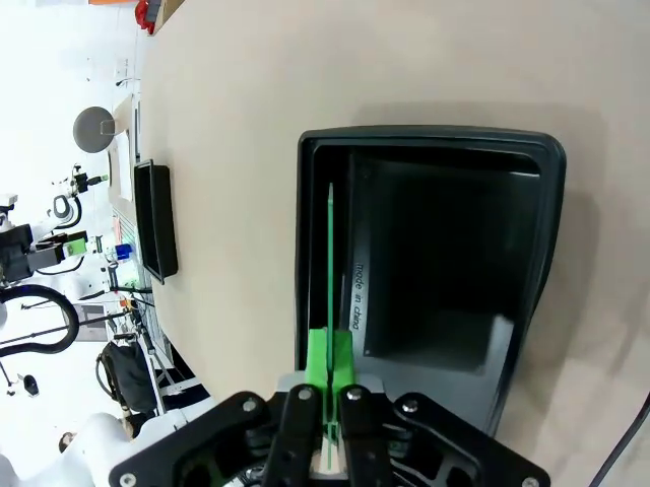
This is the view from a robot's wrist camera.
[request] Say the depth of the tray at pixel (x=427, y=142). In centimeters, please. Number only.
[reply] 13.8
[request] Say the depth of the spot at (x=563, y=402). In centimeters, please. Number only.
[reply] 12.8
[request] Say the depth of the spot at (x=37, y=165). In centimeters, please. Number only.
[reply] 227.0
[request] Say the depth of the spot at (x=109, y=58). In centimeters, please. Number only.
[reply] 241.3
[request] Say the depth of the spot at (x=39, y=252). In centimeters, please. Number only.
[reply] 44.8
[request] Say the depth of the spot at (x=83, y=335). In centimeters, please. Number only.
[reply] 240.9
